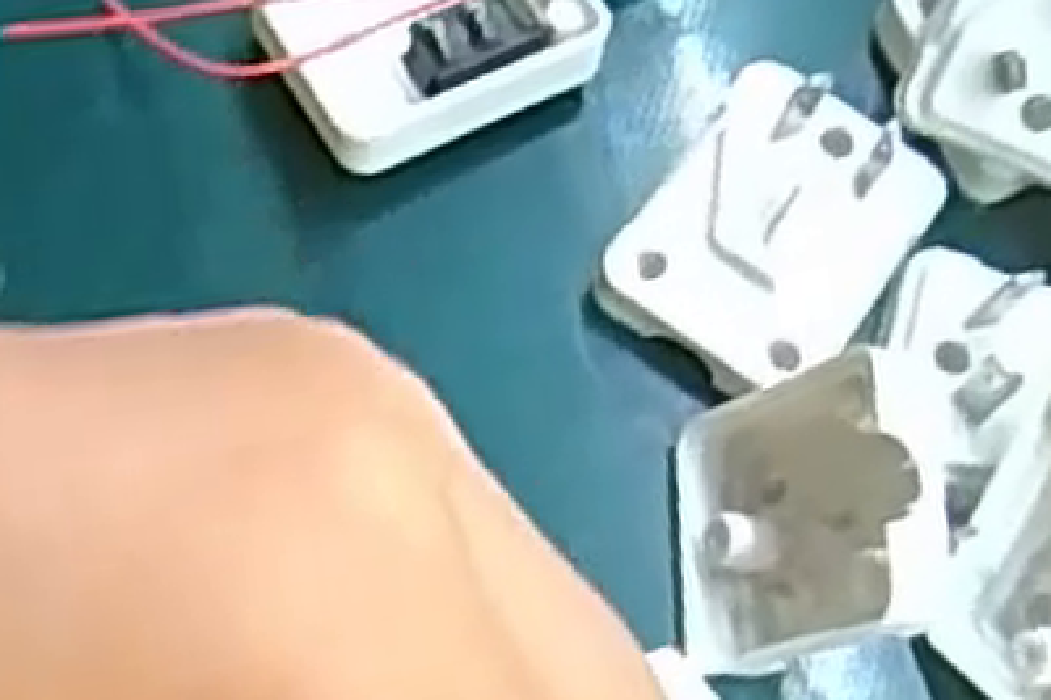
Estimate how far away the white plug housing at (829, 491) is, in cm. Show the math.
Edge pixels: (841, 353), (841, 648)
True span: about 4.1 cm
Apparent span = 648 - 353 = 295 px
Focal length: about 2020 px
Depth = focal length * true span / apparent span = 2020 * 4.1 / 295 = 28.1 cm
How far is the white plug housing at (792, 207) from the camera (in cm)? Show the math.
Edge pixels: (896, 125), (717, 386)
True span: about 4.8 cm
Apparent span = sqrt((896 - 717)^2 + (386 - 125)^2) = 316 px
Depth = focal length * true span / apparent span = 2020 * 4.8 / 316 = 30.7 cm
